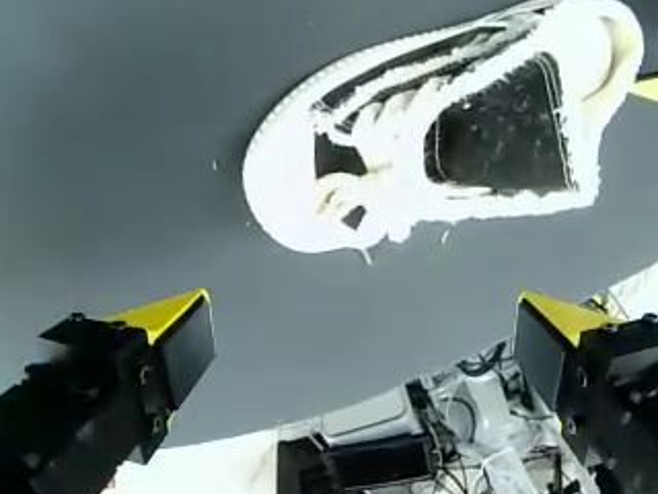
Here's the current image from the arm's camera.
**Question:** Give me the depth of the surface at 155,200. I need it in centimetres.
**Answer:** 27.8 centimetres

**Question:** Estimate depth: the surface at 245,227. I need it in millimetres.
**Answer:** 288 millimetres

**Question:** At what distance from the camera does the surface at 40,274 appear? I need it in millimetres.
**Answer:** 301 millimetres

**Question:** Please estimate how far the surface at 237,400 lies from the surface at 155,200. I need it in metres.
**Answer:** 0.184 metres

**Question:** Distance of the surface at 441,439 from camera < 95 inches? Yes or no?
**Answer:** Yes

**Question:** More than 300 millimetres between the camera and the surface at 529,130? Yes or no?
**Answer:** No

